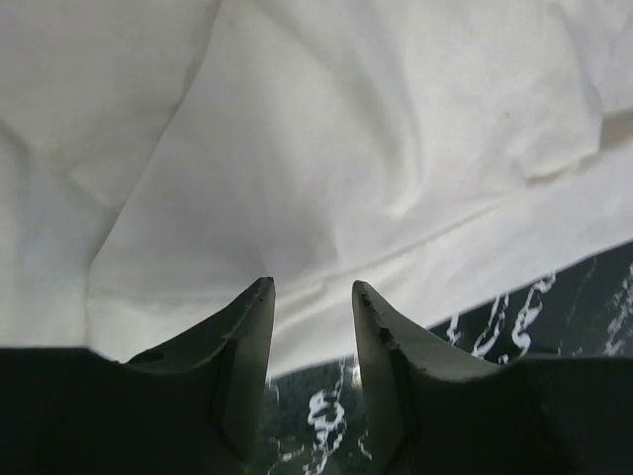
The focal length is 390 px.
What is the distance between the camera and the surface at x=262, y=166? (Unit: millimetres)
I'd say 142 millimetres.
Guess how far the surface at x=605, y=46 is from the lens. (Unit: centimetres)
The surface at x=605, y=46 sits about 18 centimetres away.
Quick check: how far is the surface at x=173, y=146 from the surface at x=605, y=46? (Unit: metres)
Somewhere around 0.21 metres.
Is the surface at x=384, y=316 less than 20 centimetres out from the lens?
Yep
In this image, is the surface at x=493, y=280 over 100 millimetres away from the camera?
Yep
